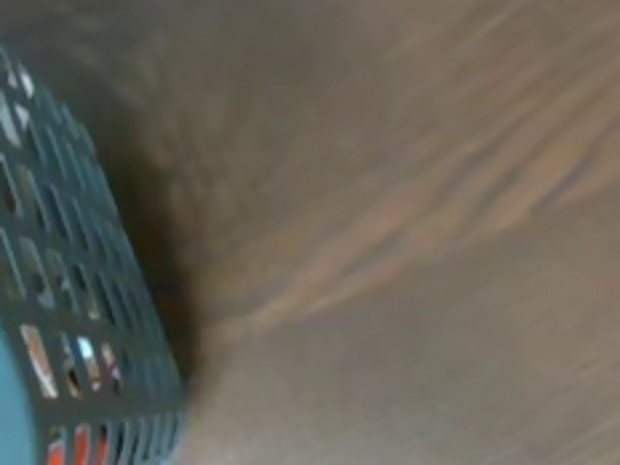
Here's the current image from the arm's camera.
The point at (519, 375) has a depth from the camera of 46.2 cm.
The estimated depth of the point at (314, 415) from the camera is 48.1 cm.
The range from the camera to the point at (231, 367) is 49.6 cm.
The camera sees the point at (412, 183) at a depth of 49.3 cm.
As for the point at (332, 420) and the point at (54, 255), the farther away is the point at (332, 420).
The point at (458, 418) lies at roughly 46.5 cm from the camera.
